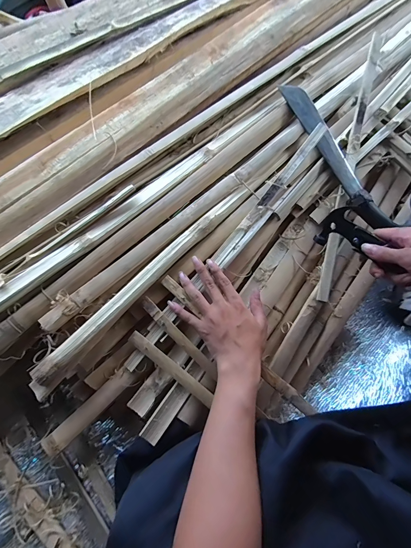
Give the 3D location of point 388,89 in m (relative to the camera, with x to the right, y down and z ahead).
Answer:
(0.355, -0.359, 0.556)

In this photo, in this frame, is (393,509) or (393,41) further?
(393,41)

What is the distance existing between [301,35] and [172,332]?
67.6 cm

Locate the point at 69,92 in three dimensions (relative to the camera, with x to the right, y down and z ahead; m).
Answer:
(-0.258, -0.343, 0.541)

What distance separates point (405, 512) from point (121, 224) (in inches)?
19.45

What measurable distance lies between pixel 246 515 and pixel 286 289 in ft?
1.055

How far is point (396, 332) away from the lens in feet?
1.749

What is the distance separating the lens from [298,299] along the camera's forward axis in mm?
513

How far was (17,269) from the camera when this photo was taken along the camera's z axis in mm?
430

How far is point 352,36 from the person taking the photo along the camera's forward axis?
60.6cm

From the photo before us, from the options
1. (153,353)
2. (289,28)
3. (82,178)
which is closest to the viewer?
(153,353)

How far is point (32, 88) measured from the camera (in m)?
0.550

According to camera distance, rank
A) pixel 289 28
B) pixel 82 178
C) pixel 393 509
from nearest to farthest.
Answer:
1. pixel 393 509
2. pixel 82 178
3. pixel 289 28

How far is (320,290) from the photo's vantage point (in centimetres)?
49.5

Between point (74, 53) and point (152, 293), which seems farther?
point (74, 53)

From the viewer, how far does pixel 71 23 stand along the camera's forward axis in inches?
23.63

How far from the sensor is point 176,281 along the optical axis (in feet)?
1.514

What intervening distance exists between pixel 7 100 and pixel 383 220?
0.722m

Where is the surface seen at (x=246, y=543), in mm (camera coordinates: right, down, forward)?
(37, 248, 262)

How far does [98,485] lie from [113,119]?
0.614m

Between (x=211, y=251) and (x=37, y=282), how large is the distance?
10.58 inches

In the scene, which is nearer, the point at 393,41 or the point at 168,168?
the point at 168,168

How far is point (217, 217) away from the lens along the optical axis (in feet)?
1.596
